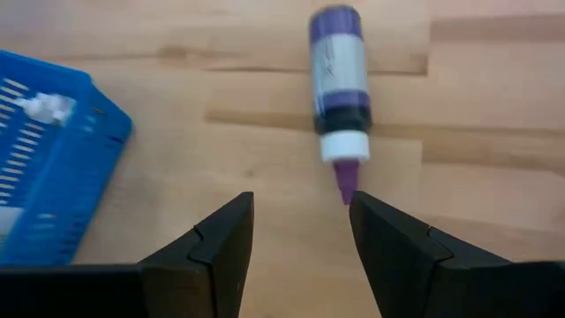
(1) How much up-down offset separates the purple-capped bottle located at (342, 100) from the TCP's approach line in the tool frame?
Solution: The purple-capped bottle located at (342, 100) is 3.0 cm up.
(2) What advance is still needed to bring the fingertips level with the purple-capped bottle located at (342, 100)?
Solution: About 6.6 cm.
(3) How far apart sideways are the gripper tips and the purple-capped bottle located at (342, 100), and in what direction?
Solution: Around 2.3 cm right.
